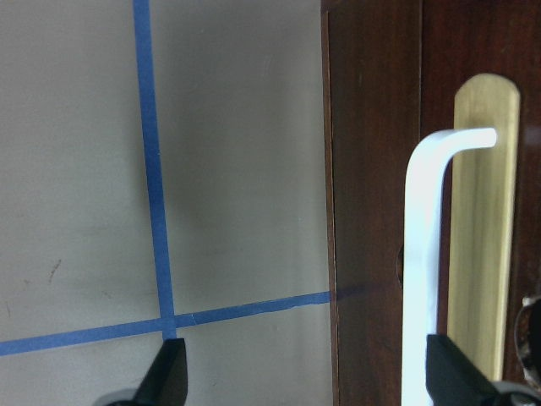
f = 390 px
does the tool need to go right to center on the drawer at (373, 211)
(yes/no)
Yes.

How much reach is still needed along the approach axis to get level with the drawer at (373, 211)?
Approx. 9.7 centimeters.

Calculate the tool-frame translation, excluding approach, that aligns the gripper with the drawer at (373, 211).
5.1 centimeters right, 4.3 centimeters up.

